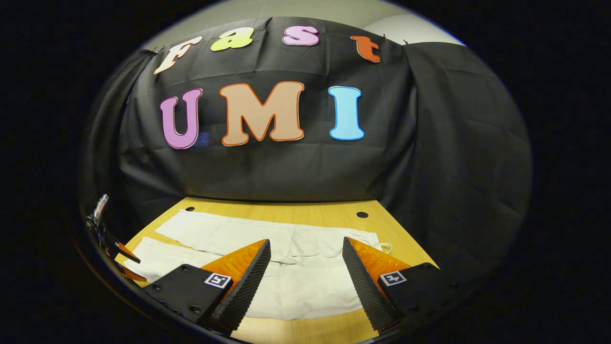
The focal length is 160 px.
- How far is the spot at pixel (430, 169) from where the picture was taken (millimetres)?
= 649
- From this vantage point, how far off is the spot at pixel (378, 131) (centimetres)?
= 67.3
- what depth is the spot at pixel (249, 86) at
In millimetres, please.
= 529
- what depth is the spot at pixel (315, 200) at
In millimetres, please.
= 737
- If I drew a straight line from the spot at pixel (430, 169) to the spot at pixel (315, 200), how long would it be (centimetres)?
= 67.2
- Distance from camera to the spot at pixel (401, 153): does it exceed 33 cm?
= Yes
